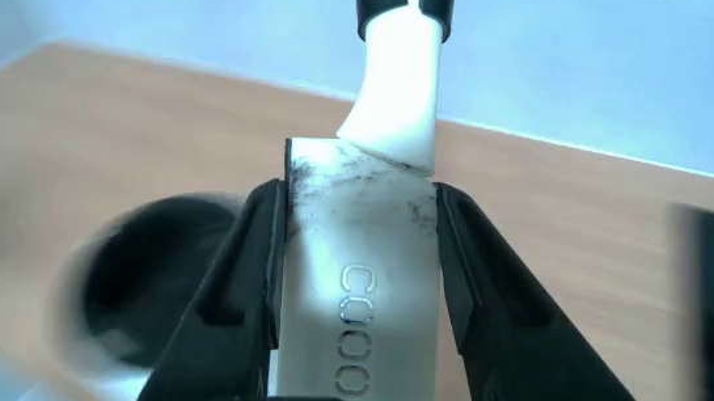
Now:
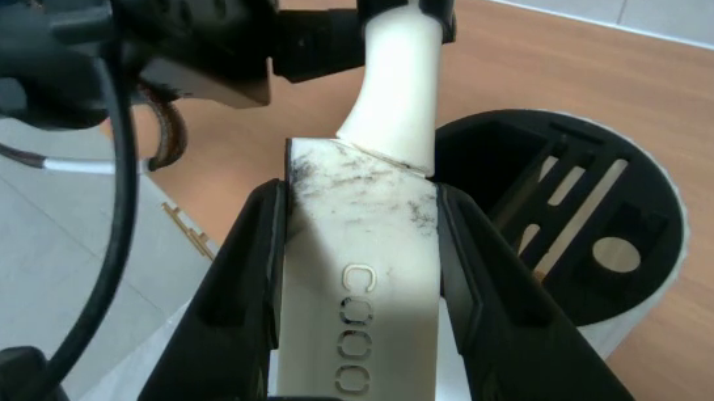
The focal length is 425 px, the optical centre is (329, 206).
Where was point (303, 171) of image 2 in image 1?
moved
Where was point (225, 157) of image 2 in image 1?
[9, 247]
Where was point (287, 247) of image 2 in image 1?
moved
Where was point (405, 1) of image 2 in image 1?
moved
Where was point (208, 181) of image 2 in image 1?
out of view
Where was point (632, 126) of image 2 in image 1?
hidden
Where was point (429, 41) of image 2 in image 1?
moved
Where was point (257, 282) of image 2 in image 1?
on the gripper
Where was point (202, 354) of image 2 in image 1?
on the gripper
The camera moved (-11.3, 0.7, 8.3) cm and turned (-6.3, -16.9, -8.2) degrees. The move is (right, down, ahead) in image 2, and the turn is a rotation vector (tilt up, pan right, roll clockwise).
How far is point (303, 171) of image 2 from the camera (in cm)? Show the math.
Same point in image 1: it moved, so can't triangulate
Depth ≈ 13.2 cm
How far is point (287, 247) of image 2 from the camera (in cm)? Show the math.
Same point in image 1: it moved, so can't triangulate
Depth ≈ 12.5 cm
